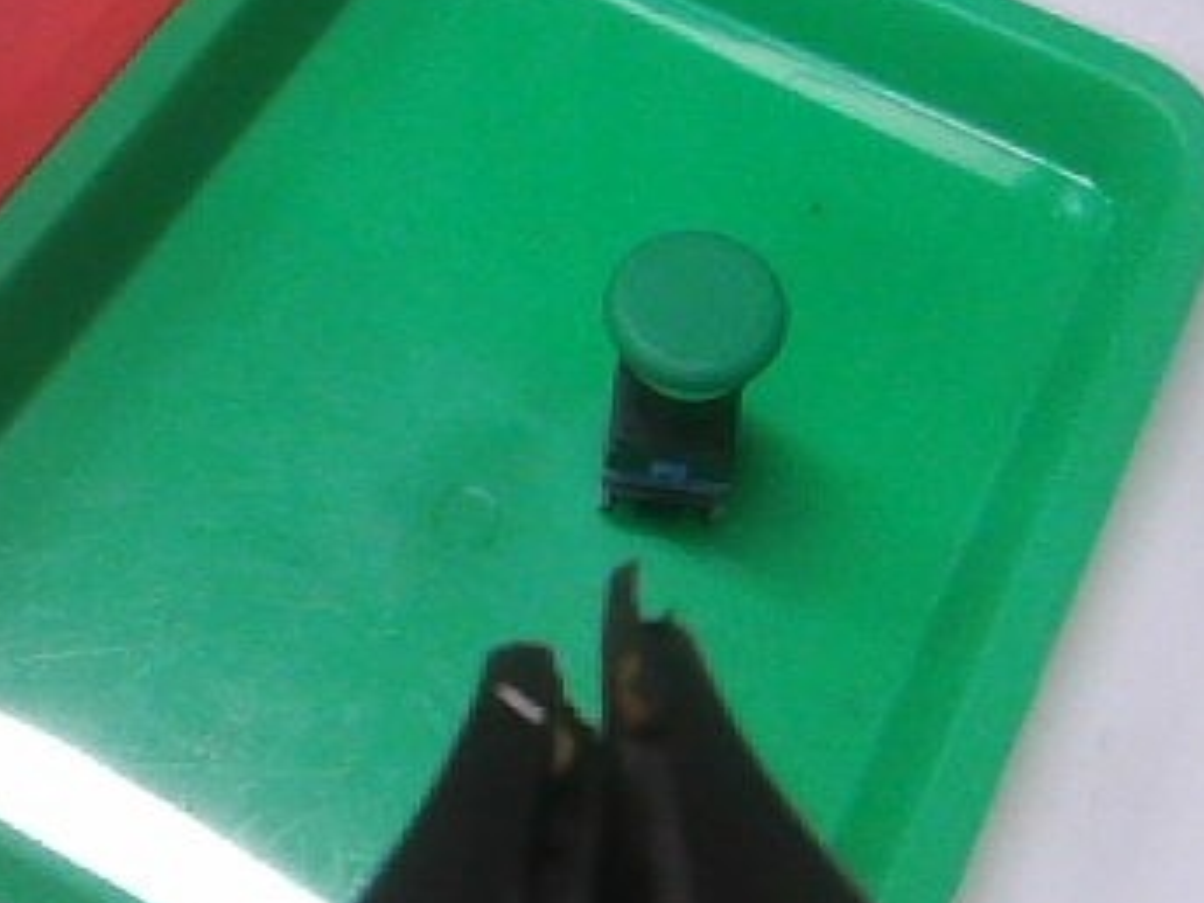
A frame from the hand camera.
The green button at (x=694, y=306) is approximately 36mm in width.
As the crow flies, the green tray at (x=89, y=642) to the green button at (x=694, y=306) is 155mm.
